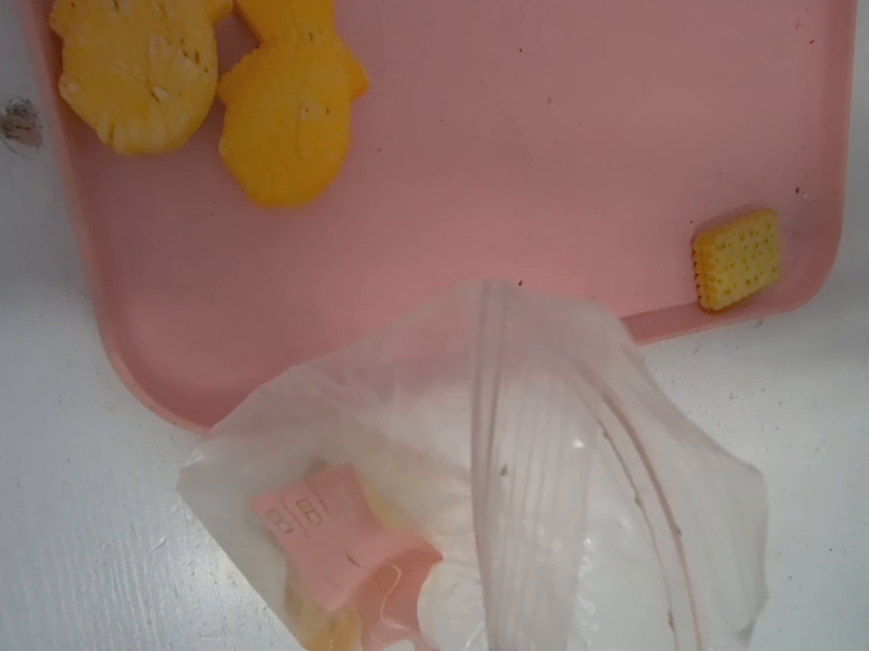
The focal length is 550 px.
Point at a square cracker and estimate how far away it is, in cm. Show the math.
Position in the image: (737, 259)
Edge pixels: (730, 215), (745, 300)
Apparent span = √((745 - 730)² + (300 - 215)²) = 86 px
Physical span ≈ 3.7 cm
Depth = focal length × physical span / apparent span = 550 × 3.7 / 86 = 23.7 cm
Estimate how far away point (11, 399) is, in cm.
15.5
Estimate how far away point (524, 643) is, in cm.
7.3
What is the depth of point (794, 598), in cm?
33.8
